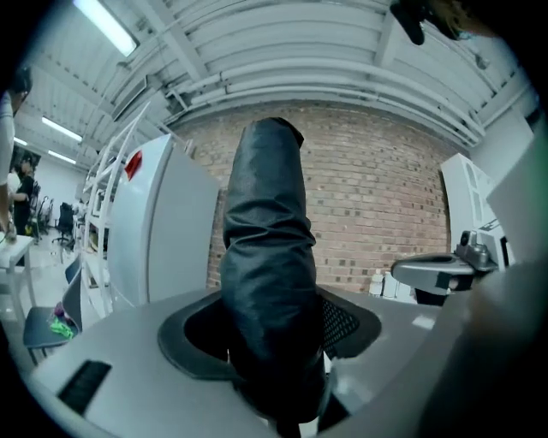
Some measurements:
- the depth at the umbrella at <270, 275>? Tell me briefly.
- 0.074 m or so.
- How much distance separates the camera from the surface at <166, 189>? Tell me briefly.
- Close to 0.531 m.
- Please identify which of the surface at <259, 236> and the surface at <194, 159> is nearest the camera. Tell me briefly.
- Looks like the surface at <259, 236>.
- What's the spatial distance between the umbrella at <270, 275> and the surface at <165, 281>? Tell me briefly.
- About 0.798 m.
